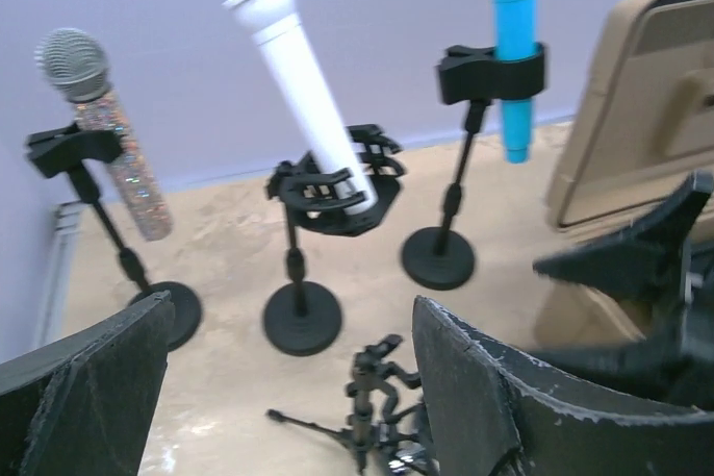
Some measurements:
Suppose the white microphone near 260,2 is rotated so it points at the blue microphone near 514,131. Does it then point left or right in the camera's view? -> right
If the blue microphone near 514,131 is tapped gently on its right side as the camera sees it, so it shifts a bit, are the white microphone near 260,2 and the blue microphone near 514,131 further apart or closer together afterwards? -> closer together
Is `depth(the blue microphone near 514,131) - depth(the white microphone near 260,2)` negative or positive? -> positive
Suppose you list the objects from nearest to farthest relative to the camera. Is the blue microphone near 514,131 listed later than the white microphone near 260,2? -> yes
